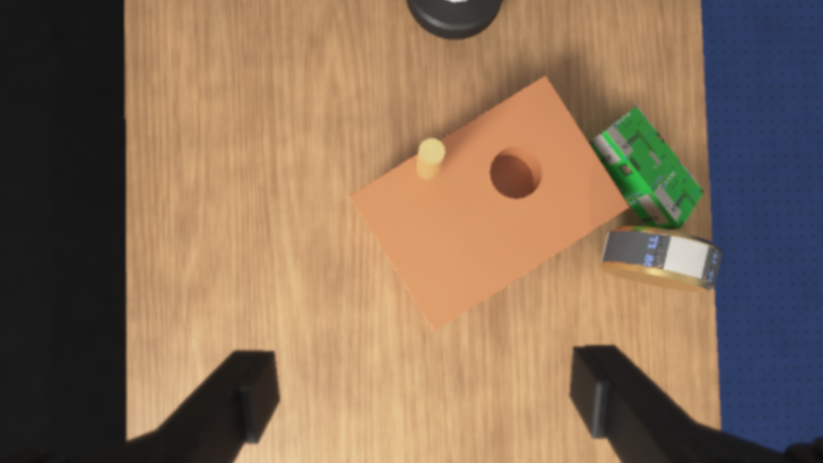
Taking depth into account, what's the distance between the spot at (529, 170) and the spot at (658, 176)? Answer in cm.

10.7

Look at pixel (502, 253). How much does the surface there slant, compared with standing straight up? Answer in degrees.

90

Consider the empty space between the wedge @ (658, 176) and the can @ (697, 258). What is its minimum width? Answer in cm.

1.2

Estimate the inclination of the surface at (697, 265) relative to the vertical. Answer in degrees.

79

